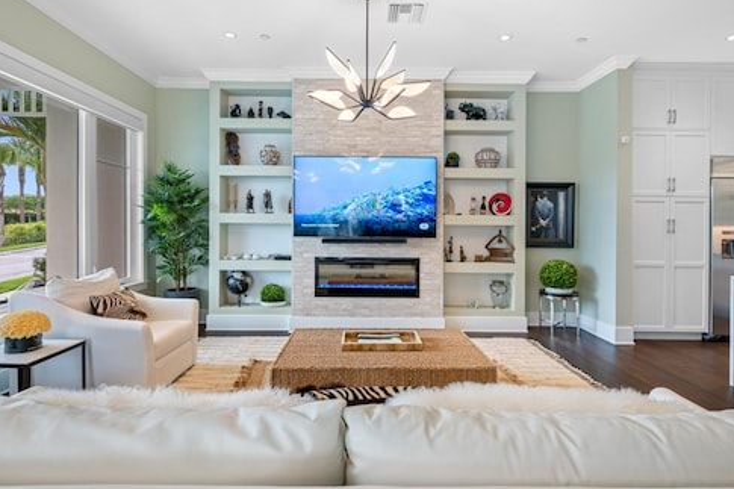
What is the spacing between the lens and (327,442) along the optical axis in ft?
2.82

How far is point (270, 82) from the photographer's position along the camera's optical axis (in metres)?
5.00

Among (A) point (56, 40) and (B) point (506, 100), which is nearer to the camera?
(A) point (56, 40)

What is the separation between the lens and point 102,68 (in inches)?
164

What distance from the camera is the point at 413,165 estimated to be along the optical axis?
4.88m

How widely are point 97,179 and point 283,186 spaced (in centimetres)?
191

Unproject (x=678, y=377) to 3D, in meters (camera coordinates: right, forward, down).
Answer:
(2.48, 3.68, 1.05)

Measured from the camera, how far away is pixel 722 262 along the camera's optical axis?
4.73 m

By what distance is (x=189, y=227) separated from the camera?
5005 millimetres

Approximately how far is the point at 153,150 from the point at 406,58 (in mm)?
3070

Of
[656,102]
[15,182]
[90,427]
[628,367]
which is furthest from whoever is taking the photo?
[656,102]

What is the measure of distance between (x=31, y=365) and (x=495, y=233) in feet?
14.8

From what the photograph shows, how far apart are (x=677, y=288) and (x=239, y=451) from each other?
5248mm

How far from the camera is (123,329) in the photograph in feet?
9.31

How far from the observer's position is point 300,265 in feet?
16.4

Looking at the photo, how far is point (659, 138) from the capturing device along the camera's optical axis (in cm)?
474

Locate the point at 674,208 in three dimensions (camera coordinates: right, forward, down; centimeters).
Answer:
(319, 476, -38)

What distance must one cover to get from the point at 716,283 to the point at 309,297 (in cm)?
425

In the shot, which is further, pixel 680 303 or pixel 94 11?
pixel 680 303

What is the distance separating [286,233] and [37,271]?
2.47 metres

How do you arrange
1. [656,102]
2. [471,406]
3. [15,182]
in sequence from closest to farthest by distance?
[471,406]
[15,182]
[656,102]

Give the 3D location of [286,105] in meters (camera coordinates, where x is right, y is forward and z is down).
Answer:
(-0.96, 5.36, -1.66)

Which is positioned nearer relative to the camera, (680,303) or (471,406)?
(471,406)
